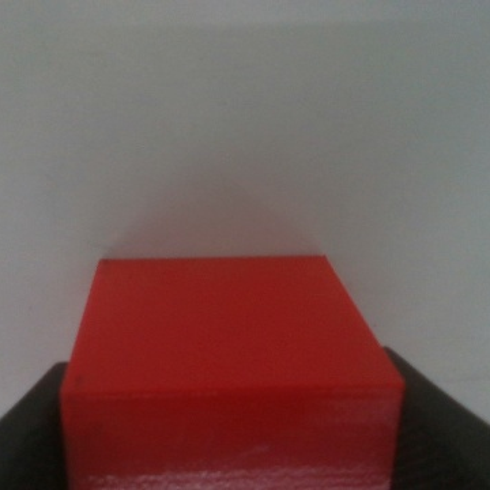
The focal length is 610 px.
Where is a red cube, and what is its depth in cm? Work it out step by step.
Position in the image: (232, 388)
Edge pixels: (67, 375), (396, 371)
Apparent size = √((396 - 67)² + (375 - 371)²) = 329 px
Real size ≈ 5.0 cm
Distance = focal length · real size / apparent size = 610 · 5.0 / 329 = 9.3 cm
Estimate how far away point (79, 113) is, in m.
0.119
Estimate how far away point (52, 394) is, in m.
0.096
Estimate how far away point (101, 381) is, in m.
0.087
